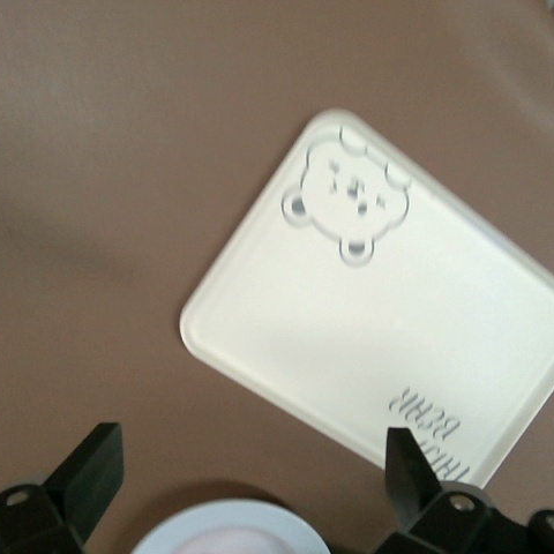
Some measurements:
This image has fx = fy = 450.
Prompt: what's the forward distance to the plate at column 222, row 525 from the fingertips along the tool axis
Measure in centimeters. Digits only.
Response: 25.9

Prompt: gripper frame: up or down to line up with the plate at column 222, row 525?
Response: down

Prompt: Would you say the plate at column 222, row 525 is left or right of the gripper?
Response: left

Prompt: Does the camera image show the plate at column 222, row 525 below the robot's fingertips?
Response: yes

